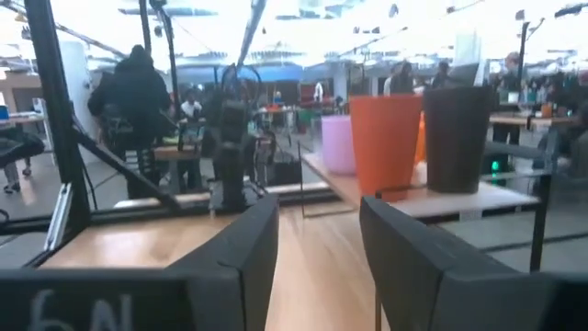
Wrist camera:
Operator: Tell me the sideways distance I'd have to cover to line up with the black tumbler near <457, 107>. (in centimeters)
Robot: Close to 17.3 centimeters right.
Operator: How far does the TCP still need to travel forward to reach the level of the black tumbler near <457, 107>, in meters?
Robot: 0.238 meters more.
